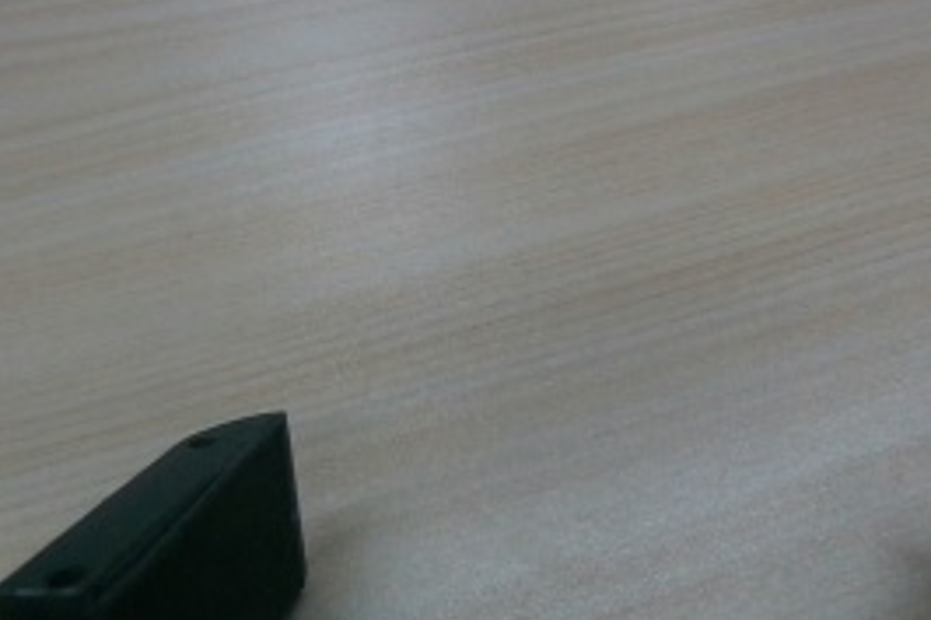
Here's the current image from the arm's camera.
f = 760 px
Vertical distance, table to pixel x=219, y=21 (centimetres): 0
